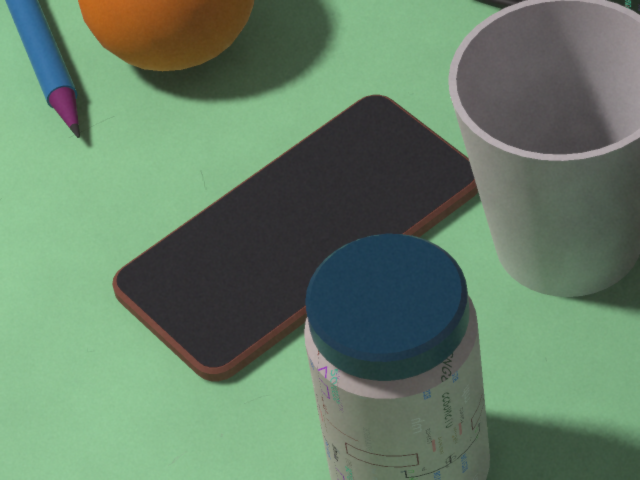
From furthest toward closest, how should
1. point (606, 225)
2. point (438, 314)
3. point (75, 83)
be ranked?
point (75, 83)
point (606, 225)
point (438, 314)

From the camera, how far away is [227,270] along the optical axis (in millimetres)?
931

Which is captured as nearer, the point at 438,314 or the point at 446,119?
the point at 438,314

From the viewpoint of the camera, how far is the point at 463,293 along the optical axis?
0.783 meters

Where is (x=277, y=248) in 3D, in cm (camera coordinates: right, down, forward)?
(-1.7, 0.3, 93.6)

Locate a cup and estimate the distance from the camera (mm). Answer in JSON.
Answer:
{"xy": [560, 107], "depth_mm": 919}

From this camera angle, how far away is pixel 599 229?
87.4 cm

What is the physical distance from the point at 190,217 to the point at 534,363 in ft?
0.542

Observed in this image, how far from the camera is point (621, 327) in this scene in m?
0.901

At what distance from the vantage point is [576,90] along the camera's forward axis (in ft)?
2.994

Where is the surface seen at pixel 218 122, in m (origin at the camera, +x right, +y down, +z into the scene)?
(-0.044, -0.051, 0.996)

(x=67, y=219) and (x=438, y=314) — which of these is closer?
(x=438, y=314)

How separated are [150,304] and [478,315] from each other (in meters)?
0.133

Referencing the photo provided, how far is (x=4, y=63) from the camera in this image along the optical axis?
3.391ft

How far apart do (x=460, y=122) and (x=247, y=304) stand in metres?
0.125

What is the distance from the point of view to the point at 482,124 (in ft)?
2.953

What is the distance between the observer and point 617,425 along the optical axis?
87.2 cm

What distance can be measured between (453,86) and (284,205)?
11.9cm

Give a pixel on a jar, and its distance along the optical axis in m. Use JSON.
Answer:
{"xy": [396, 363], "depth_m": 0.770}
